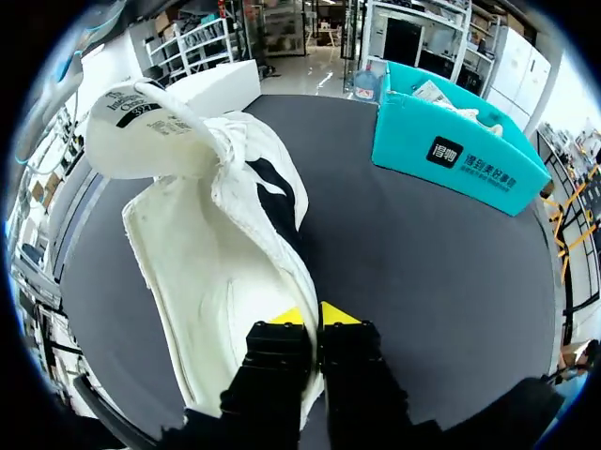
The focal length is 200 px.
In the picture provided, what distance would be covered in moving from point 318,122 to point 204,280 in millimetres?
432

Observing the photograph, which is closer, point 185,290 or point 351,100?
point 185,290

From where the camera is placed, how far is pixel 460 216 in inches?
11.65

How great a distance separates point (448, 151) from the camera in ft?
0.85

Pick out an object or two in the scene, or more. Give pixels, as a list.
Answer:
- tongue [151, 131]

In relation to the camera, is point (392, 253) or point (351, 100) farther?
point (351, 100)

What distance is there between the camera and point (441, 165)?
0.29 metres

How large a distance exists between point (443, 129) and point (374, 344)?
0.32 m

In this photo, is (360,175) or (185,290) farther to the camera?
(360,175)

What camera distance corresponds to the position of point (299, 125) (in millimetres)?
427

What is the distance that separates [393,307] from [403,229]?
0.12m

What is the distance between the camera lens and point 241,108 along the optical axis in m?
0.48

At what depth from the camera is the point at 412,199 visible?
1.030 feet

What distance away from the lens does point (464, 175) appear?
284 millimetres

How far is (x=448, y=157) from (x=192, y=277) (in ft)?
1.32

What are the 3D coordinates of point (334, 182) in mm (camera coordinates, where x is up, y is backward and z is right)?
(84, -333, 35)

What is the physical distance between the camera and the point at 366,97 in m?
1.96

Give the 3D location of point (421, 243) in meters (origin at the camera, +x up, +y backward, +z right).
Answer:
(-0.020, -0.274, 0.165)
